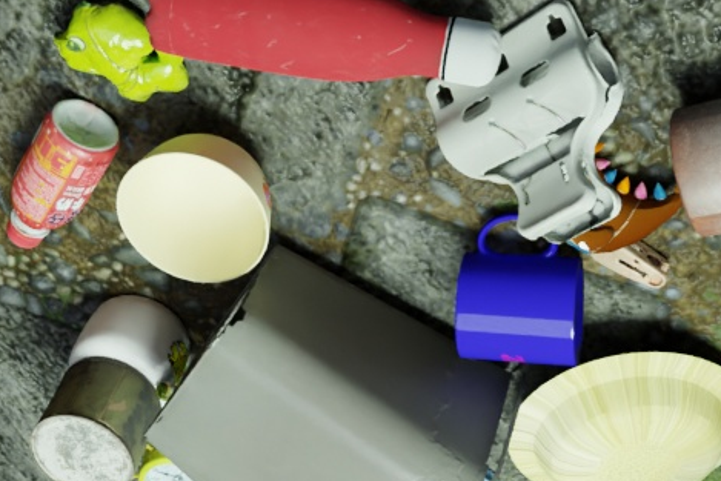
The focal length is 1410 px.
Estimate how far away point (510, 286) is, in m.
0.999
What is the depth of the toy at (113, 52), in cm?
104.7
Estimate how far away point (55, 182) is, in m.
1.093
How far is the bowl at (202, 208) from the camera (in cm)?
107.2
